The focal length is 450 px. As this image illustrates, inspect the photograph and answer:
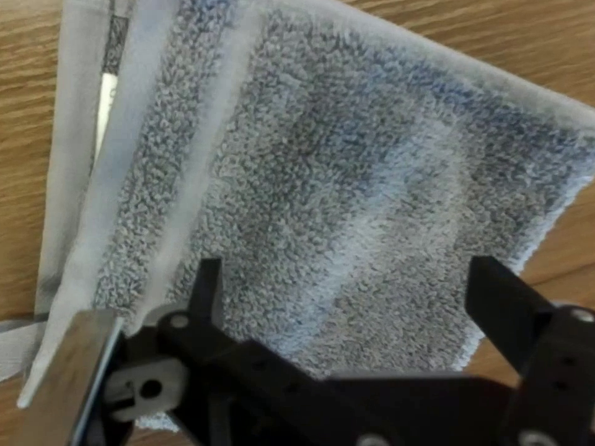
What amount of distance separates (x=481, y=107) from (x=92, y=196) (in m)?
0.16

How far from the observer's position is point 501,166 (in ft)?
0.64

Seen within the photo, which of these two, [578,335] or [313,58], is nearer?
[578,335]

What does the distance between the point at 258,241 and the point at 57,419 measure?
0.396 ft

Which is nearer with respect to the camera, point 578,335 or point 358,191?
point 578,335

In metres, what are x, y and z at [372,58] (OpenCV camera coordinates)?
(0.028, -0.062, 0.172)

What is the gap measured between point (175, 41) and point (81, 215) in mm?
77

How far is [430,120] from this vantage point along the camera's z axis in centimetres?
18.5

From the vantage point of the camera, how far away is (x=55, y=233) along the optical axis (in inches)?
7.39

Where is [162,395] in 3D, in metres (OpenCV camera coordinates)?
(-0.034, 0.043, 0.113)

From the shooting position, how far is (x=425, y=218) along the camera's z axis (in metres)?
0.20

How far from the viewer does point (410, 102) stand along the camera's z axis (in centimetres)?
18.1

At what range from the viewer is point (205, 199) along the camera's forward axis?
18.4 cm

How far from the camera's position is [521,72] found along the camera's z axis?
20.5 centimetres

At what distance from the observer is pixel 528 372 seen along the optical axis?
9.1 cm

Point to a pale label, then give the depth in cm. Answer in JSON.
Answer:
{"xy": [105, 104], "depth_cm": 17.1}

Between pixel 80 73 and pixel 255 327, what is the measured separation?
5.06 inches

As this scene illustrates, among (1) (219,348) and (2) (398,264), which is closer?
(1) (219,348)
